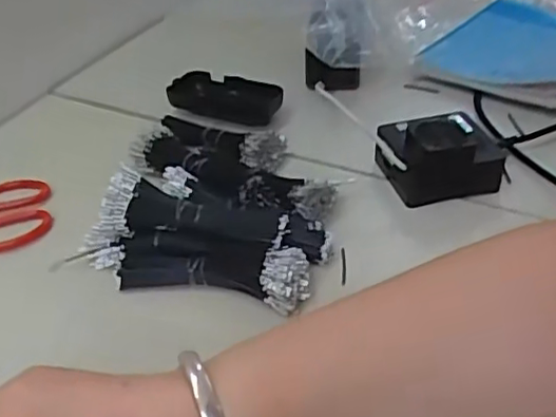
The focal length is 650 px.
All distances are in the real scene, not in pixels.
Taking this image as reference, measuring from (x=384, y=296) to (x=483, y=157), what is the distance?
7.47 inches

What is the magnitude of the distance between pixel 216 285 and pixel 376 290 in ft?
0.420

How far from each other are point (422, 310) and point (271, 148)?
23.1 cm

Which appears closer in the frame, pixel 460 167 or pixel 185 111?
pixel 460 167

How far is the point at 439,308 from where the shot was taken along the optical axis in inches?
13.54

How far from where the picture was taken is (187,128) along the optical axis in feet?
1.925

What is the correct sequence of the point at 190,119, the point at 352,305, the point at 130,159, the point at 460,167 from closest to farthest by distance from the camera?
1. the point at 352,305
2. the point at 460,167
3. the point at 130,159
4. the point at 190,119

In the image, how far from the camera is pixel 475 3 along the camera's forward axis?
855mm

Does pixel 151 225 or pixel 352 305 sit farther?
pixel 151 225

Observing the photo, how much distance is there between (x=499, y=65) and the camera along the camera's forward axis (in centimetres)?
62.3

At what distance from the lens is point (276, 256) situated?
0.423 metres

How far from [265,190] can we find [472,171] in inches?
6.05

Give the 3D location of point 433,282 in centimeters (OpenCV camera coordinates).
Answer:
(8.2, 3.9, 35.5)

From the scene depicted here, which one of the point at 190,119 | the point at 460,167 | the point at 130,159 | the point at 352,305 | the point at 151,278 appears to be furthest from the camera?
the point at 190,119

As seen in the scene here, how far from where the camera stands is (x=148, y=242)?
460 mm

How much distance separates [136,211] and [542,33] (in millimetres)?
463

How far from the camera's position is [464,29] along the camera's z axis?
0.702 metres

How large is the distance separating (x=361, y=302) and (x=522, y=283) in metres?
0.082

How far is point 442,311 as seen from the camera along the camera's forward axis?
0.343 m

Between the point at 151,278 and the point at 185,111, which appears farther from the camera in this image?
the point at 185,111

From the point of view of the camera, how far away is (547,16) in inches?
28.47

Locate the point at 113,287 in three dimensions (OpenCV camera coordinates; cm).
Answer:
(-11.5, 5.5, 44.5)

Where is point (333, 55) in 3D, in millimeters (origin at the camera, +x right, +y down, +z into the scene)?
(50, -138, 588)
